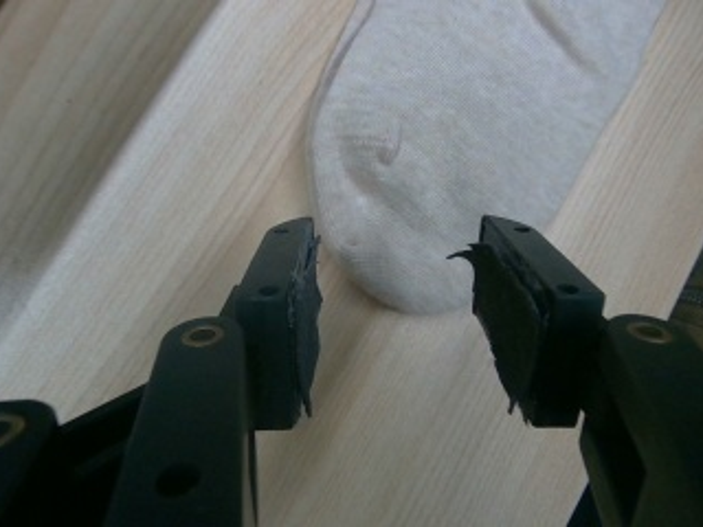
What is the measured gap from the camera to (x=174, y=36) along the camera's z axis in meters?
0.14

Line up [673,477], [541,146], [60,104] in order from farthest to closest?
1. [541,146]
2. [60,104]
3. [673,477]

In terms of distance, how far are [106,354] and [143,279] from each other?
0.88 inches

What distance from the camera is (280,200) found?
5.50 inches

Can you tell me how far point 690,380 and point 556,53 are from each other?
0.13 m

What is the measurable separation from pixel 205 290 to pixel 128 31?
7.5 centimetres

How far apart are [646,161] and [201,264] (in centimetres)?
15.1

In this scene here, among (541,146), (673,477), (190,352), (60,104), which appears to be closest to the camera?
(673,477)

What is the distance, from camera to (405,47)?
14.6 centimetres

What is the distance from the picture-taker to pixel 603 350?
0.07 meters

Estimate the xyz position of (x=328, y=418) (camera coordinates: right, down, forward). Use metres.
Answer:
(-0.007, 0.046, 0.141)

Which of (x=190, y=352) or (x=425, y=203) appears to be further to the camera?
(x=425, y=203)

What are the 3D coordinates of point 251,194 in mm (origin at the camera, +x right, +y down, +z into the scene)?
(-29, -20, 138)

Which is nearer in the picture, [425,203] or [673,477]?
[673,477]

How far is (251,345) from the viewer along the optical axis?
80mm

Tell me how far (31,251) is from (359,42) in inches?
4.30

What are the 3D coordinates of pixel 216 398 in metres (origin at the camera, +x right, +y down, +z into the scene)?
(-0.017, 0.018, 0.062)

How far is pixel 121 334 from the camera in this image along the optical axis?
13.2 centimetres

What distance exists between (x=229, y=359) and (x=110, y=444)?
2.1 centimetres

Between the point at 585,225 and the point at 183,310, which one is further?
the point at 585,225

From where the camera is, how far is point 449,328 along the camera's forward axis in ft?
0.48

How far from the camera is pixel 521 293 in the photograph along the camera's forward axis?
0.09m

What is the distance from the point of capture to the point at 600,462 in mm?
70
